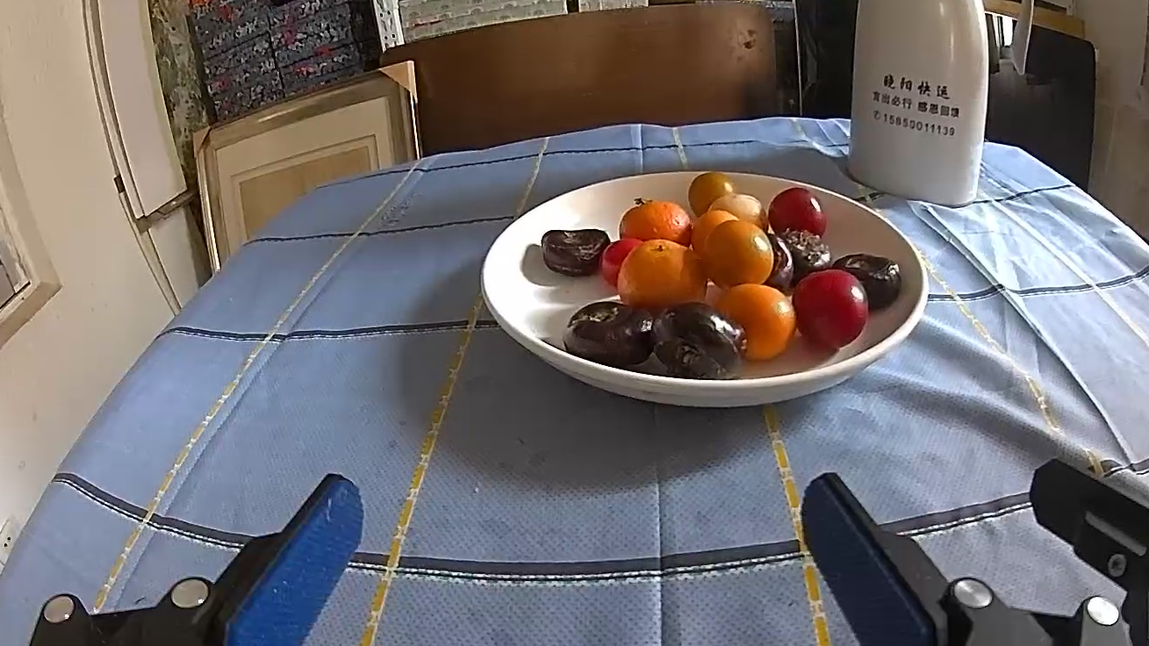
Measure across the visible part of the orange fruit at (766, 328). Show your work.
Actual size ≈ 3.6 cm
Edges: (741, 284), (781, 353)
Size in pixels = √((781 - 741)² + (353 - 284)²) = 80 px
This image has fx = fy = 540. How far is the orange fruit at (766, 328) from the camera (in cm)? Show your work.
Depth = focal length × actual size / size in pixels = 540 × 3.6 / 80 = 24.3 cm
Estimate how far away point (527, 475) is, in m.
0.222
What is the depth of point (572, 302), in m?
0.315
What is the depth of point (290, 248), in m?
0.460
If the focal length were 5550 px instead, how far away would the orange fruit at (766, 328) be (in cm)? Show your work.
Depth = focal length × actual size / size in pixels = 5550 × 3.6 / 80 = 249.8 cm
